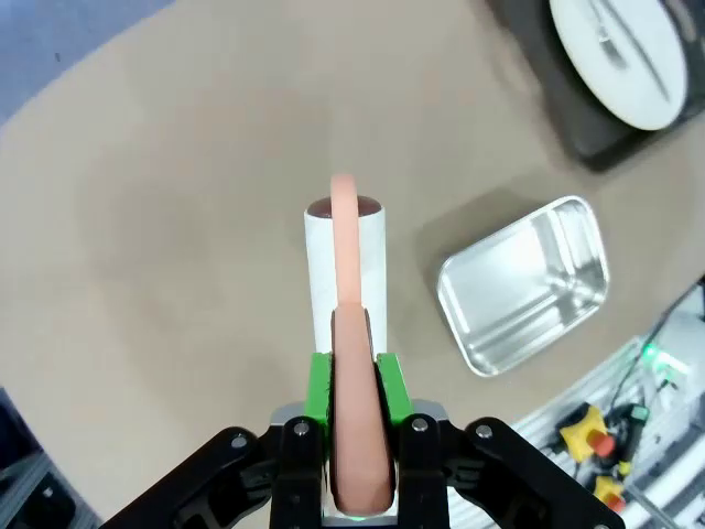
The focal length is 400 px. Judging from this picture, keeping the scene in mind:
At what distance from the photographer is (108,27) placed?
3.156ft

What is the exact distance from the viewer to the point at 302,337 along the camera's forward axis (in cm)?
39.0

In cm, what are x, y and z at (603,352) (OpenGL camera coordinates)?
(33.1, -10.7, -44.7)

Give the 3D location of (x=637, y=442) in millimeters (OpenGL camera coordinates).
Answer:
(581, -349, -611)

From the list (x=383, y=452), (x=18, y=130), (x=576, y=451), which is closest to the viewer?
(x=383, y=452)

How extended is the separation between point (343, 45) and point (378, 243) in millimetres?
258

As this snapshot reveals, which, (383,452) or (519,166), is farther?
(519,166)

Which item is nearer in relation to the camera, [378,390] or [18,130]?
[378,390]

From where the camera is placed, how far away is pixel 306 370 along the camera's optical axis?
396 mm

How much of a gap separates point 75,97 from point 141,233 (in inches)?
6.63

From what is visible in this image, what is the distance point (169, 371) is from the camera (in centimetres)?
37.7

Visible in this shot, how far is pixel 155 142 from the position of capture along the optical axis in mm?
340

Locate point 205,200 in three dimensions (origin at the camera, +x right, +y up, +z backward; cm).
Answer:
(-13.7, 6.6, -35.6)

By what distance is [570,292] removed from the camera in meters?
0.411

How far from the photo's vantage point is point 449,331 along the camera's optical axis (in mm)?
410

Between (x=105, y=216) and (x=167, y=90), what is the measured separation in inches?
5.43

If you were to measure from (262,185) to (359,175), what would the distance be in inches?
3.61

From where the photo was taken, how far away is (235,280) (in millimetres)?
372

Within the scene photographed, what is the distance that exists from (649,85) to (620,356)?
0.492 m

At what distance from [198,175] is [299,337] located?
0.606ft

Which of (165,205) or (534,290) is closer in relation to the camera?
(165,205)

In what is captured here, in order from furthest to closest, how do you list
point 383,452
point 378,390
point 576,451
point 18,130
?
point 576,451, point 18,130, point 378,390, point 383,452

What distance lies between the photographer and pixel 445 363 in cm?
41.6
